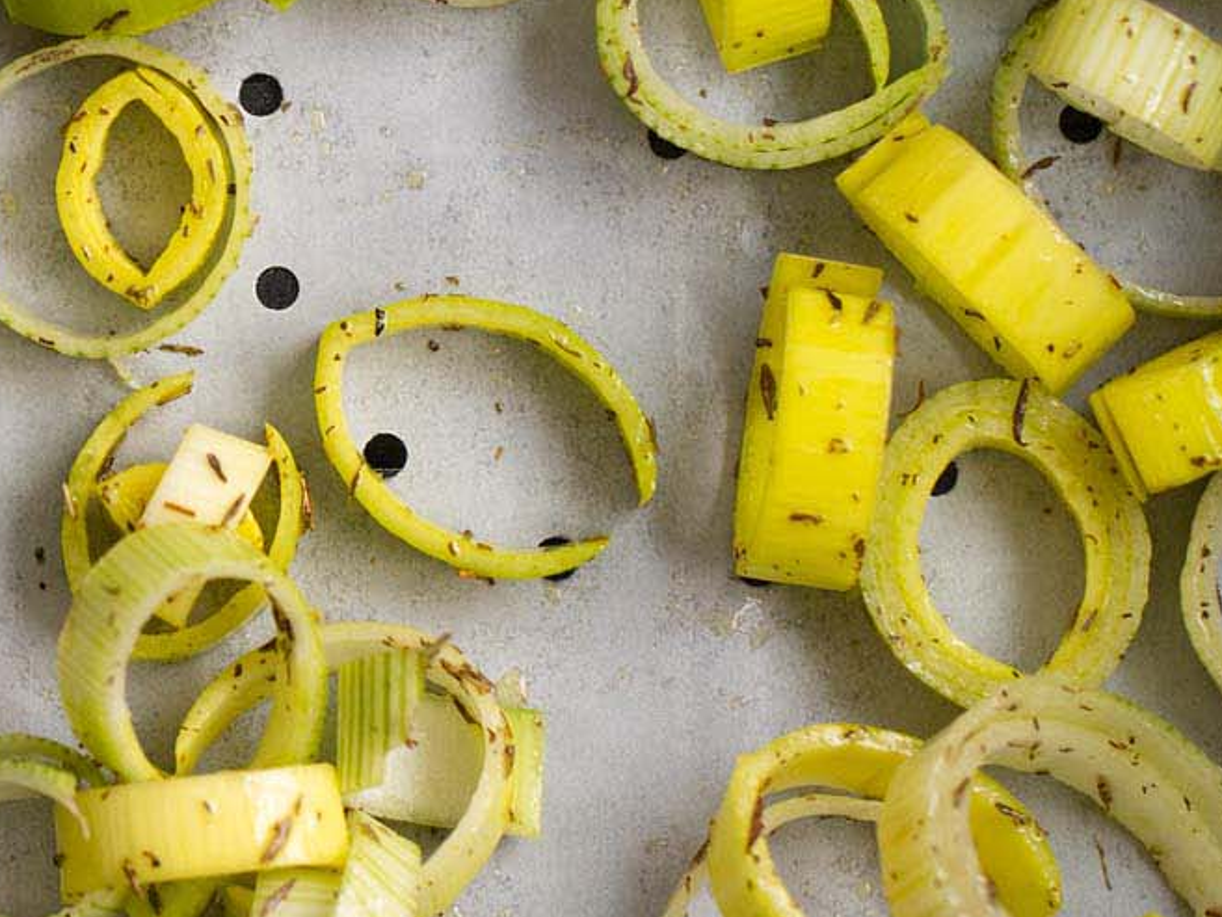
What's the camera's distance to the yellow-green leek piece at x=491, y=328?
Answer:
~38.3 centimetres
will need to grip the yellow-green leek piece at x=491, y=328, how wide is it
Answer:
~2.5 centimetres
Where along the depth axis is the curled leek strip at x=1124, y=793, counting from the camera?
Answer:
~37.8 centimetres
